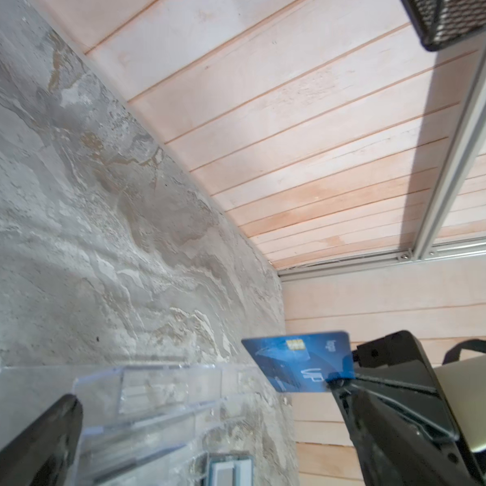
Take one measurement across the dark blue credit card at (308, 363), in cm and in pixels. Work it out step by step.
True size ≈ 5.3 cm
Edge pixels: (259, 367), (352, 360)
Apparent size = √((352 − 259)² + (367 − 360)²) = 93 px
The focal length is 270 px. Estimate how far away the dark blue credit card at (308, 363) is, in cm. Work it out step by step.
Depth = focal length × true size / apparent size = 270 × 5.3 / 93 = 15.4 cm
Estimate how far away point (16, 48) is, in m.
0.205
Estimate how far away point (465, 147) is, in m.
0.375
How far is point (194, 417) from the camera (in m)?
0.328
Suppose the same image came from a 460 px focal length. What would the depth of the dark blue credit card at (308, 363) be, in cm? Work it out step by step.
Depth = focal length × true size / apparent size = 460 × 5.3 / 93 = 26.2 cm
